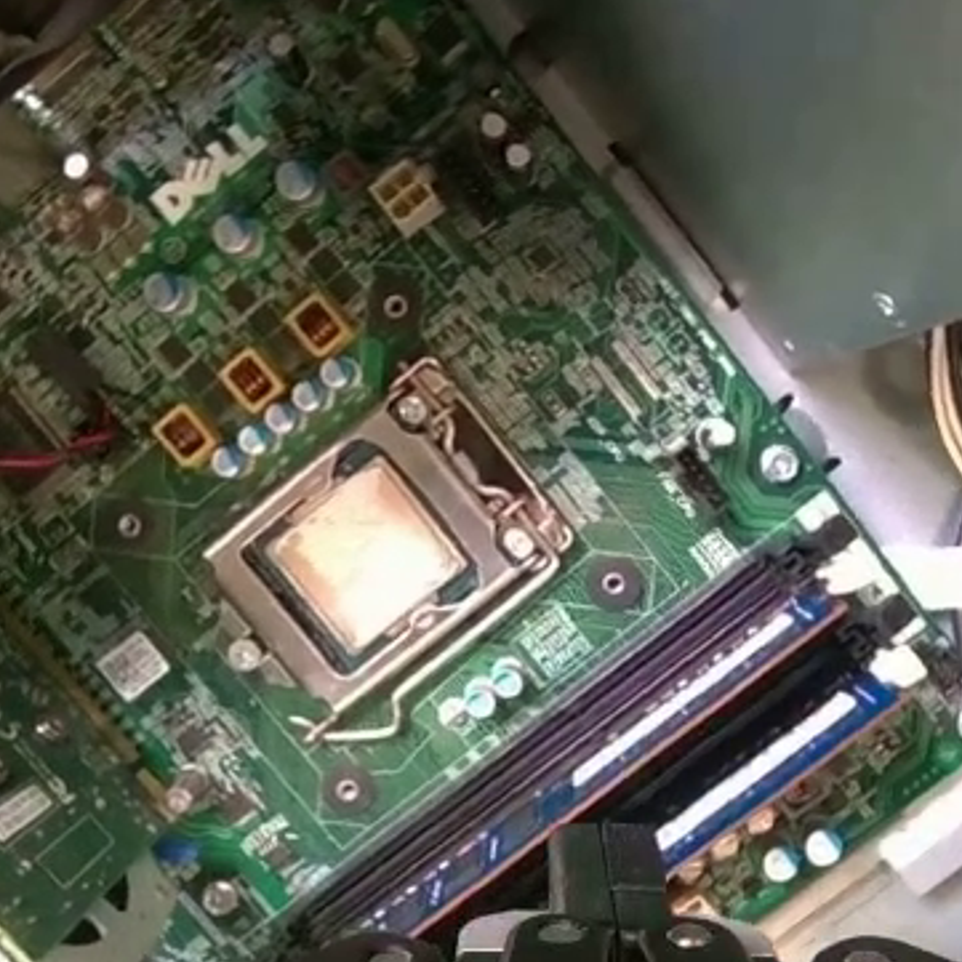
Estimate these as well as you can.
Query: Does the CPU socket have a width below 150 mm? Answer in JSON.
Result: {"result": true}
Query: left or right: which way must the motherboard seen at 307,512 shift to be centred horizontally in the frame? Answer in JSON.
Result: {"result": "right"}
